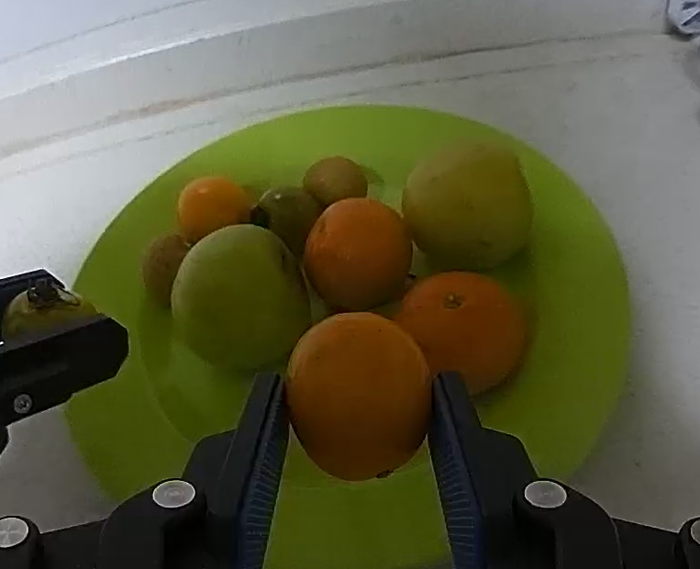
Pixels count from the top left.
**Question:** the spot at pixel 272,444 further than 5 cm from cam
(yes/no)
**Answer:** Yes

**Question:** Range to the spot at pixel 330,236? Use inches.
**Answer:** 7.9 in

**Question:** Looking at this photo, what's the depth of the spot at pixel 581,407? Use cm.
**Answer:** 16.6 cm

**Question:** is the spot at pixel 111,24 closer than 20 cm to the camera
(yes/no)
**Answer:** No

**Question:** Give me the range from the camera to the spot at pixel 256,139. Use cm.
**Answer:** 27.6 cm

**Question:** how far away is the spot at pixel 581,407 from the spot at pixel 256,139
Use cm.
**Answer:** 19.8 cm

